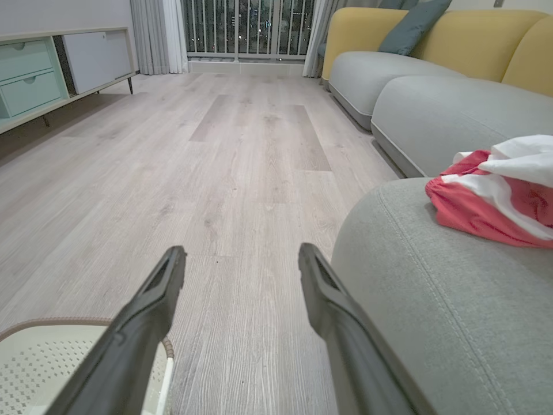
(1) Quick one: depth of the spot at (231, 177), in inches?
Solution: 49.3 inches.
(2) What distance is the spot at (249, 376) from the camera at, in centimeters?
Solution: 54.7 centimeters.
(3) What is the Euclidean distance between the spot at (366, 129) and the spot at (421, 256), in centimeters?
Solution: 170.1 centimeters.
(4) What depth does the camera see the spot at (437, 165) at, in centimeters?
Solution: 103.1 centimeters.
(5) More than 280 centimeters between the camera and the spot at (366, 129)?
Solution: No.
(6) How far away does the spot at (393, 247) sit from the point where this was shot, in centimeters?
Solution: 39.2 centimeters.
